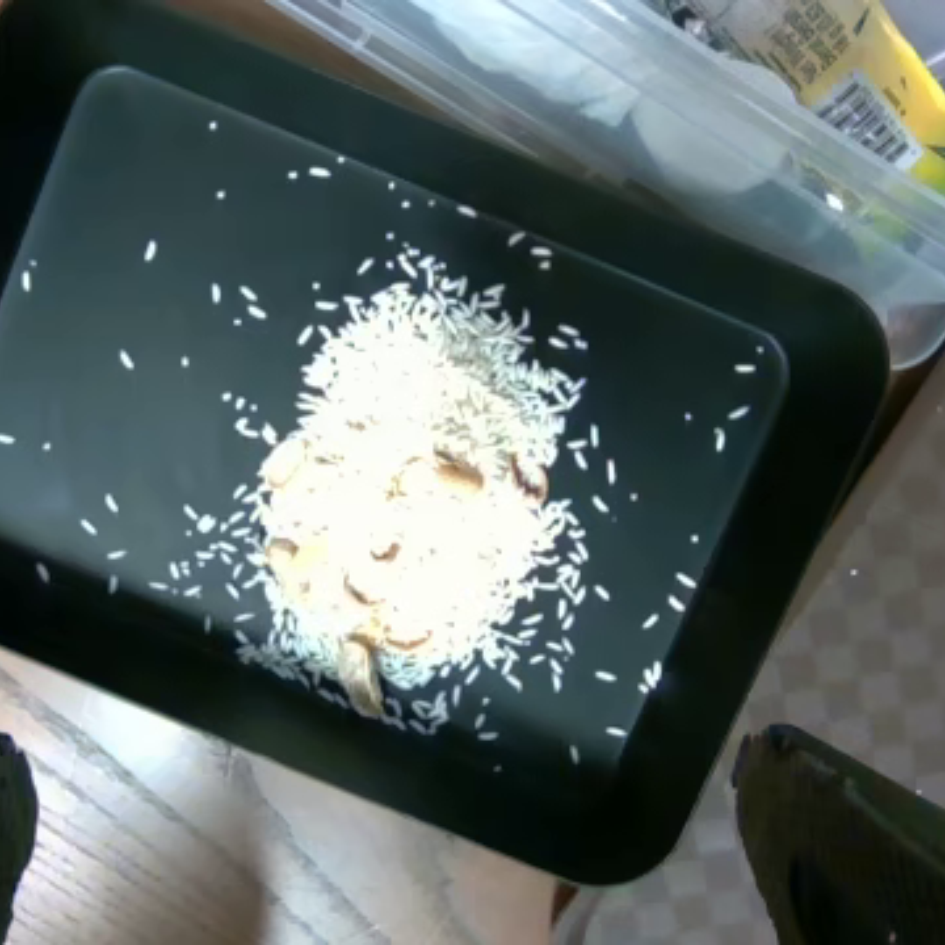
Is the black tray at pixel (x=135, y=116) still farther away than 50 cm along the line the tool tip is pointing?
no
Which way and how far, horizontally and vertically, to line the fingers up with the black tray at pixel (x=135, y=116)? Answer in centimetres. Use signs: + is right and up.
[-8, 6]
